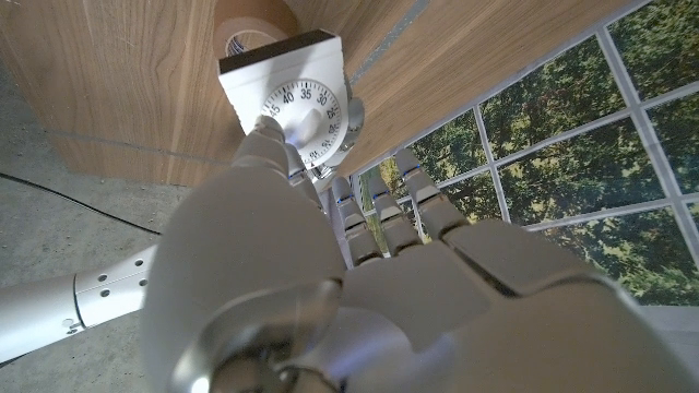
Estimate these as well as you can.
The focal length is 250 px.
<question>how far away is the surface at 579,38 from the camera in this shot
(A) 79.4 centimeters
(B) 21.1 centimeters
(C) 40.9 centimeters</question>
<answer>(C)</answer>
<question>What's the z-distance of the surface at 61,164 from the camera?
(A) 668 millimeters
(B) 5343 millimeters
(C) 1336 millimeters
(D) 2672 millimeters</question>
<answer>(A)</answer>
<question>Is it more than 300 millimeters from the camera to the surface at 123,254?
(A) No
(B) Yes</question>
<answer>(B)</answer>
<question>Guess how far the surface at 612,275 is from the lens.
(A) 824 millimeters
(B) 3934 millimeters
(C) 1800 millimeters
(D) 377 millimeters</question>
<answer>(D)</answer>
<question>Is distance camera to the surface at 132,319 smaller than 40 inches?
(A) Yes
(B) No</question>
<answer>(A)</answer>
